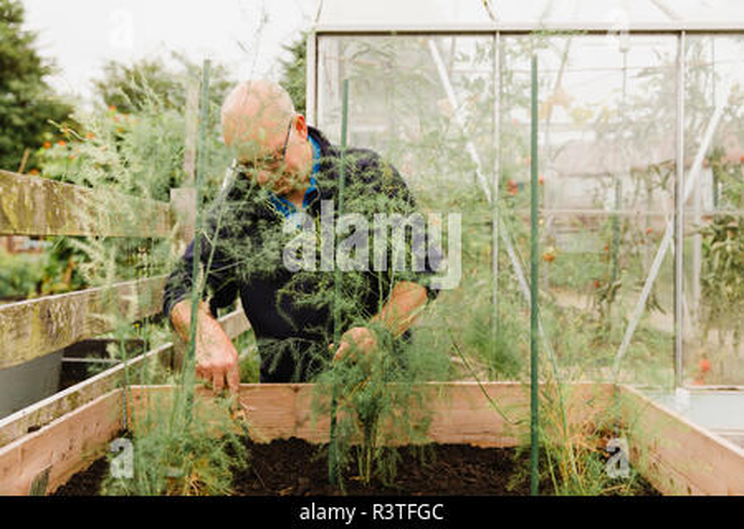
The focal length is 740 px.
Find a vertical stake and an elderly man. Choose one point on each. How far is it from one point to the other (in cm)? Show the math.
Vertical stake: at (533, 290), depth ≈ 185.9 cm
Elderly man: at (257, 247), depth ≈ 226.9 cm
Offset in the image plane ≈ 77.1 cm
Depth offset = 226.9 - 185.9 = 41.0 cm
Total distance = sqrt(offset in the image plane^2 + depth offset^2) = sqrt(77.1^2 + 41.0^2) = 87.3 cm
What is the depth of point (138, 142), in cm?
199.9
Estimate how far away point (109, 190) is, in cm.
201.5
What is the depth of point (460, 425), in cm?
243.0
